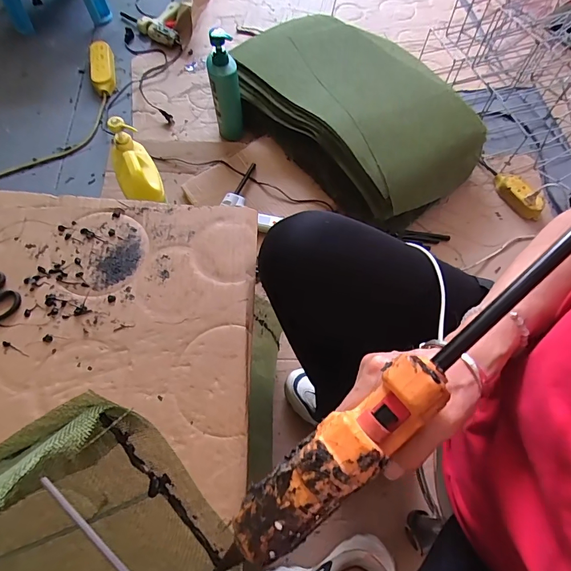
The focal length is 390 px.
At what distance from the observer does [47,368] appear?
0.425 metres

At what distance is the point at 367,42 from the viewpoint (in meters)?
1.004

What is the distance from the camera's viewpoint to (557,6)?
1.000 m

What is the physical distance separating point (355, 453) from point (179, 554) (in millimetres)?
146

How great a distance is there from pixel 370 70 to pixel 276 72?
0.218m

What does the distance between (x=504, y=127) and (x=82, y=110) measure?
3.729ft

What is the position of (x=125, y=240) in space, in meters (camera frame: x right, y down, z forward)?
(-0.203, -0.056, 0.493)

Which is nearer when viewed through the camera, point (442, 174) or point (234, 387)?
point (234, 387)

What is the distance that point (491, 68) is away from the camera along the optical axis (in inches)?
41.33

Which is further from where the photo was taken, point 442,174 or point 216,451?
point 442,174

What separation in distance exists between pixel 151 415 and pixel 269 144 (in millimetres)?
752

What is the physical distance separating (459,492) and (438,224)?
2.228 ft

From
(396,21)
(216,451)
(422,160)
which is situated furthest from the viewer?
(396,21)

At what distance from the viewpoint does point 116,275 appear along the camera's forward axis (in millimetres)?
473

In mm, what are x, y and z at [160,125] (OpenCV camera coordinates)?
(-332, -426, 1038)

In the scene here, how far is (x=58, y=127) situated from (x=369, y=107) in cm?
77.9

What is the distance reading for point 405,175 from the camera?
0.812 meters

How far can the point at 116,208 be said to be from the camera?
51.1 cm

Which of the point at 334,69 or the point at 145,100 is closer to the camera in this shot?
the point at 334,69

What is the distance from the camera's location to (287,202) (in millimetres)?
918

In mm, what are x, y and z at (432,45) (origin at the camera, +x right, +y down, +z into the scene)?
(416, -679, 1106)

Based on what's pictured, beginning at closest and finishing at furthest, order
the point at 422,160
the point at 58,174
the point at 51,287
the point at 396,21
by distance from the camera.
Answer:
the point at 51,287 → the point at 422,160 → the point at 58,174 → the point at 396,21

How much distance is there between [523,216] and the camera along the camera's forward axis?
0.936 m
